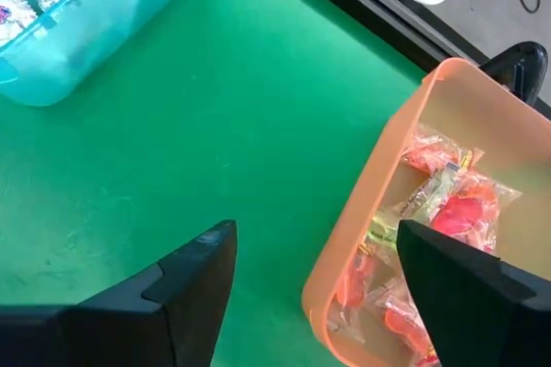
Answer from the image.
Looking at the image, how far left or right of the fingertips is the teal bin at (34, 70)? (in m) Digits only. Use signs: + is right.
-0.138
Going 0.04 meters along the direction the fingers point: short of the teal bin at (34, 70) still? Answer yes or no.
Yes.
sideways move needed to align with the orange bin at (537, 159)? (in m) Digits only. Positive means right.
+0.164
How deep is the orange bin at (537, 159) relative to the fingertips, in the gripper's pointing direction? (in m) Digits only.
0.133
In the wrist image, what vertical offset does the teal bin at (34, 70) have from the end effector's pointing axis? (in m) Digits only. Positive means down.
-0.051
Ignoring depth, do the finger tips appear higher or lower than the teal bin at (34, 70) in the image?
Lower.
